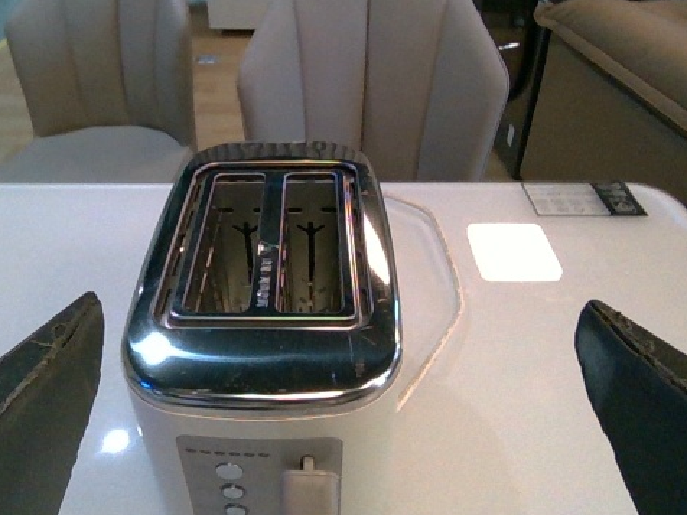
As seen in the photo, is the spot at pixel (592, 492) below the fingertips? Yes.
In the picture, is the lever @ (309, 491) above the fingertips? No.
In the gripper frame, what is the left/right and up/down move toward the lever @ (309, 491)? Right: 0.1 centimeters / down: 21.6 centimeters.
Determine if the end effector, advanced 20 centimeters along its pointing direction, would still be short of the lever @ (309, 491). No.
